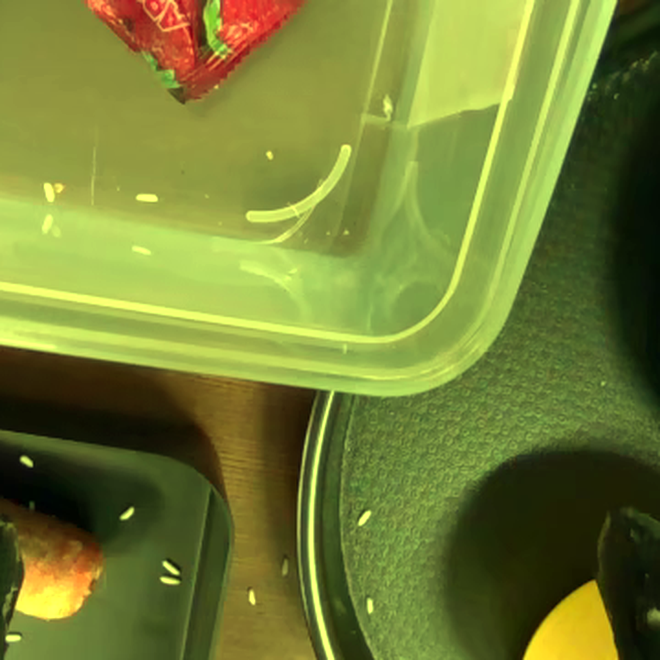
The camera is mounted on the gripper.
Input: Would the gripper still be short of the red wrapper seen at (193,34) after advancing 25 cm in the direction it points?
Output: No.
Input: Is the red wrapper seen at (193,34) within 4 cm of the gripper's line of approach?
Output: No.
